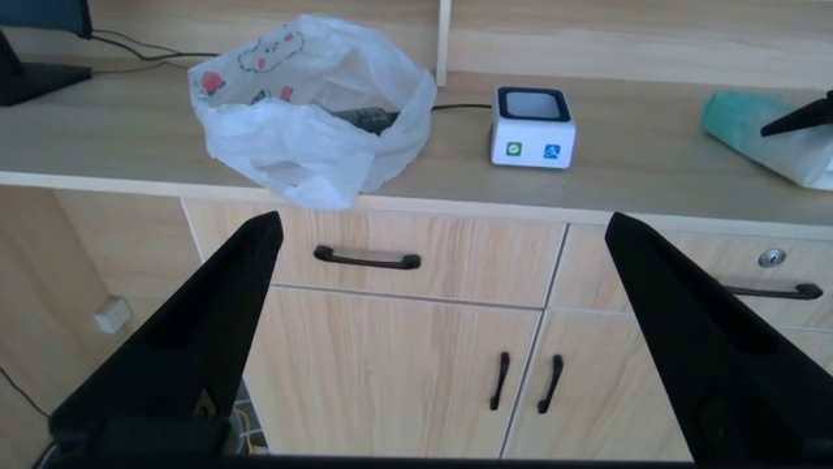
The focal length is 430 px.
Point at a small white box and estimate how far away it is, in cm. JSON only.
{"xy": [534, 124], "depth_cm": 49.0}
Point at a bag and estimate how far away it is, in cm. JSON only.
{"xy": [322, 65], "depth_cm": 61.9}
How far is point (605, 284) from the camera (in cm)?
50.1
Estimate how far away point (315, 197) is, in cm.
41.3
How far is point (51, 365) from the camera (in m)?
1.158
